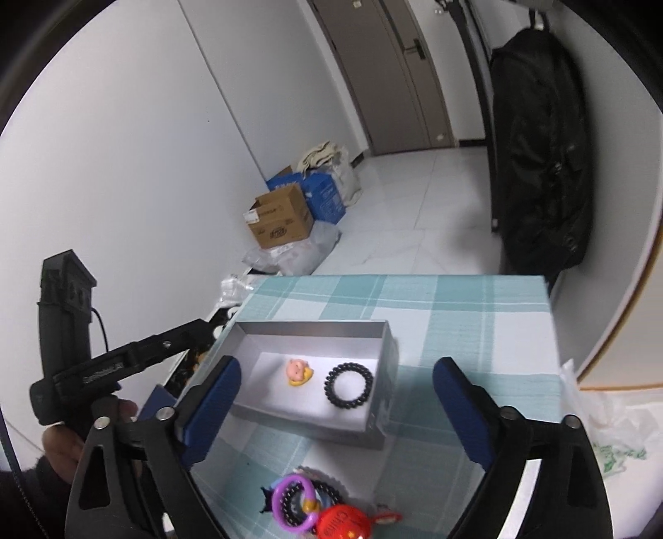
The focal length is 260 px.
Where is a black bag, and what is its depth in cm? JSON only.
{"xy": [530, 199], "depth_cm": 29.3}
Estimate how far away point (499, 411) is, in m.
0.07
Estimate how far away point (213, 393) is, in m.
0.08
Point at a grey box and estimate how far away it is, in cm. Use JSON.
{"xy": [263, 347], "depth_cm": 30.4}
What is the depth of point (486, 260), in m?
0.85
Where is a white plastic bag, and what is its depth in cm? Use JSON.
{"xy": [302, 257], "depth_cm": 110.0}
